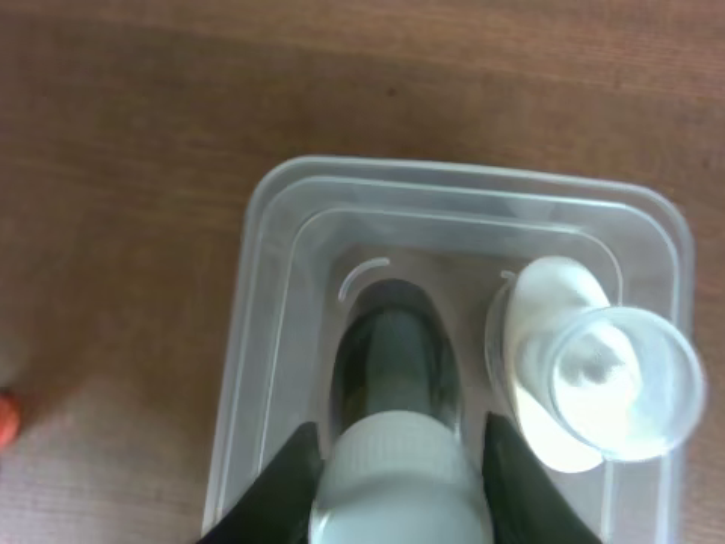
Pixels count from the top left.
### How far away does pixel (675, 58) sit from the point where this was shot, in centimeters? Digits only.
24.2

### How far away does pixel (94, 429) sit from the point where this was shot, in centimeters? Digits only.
25.7

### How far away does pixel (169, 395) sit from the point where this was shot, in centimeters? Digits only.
25.4

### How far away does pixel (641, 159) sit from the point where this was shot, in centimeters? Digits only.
23.8

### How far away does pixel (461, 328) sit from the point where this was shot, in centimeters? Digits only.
24.0

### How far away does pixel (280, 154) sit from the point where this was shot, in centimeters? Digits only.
26.0

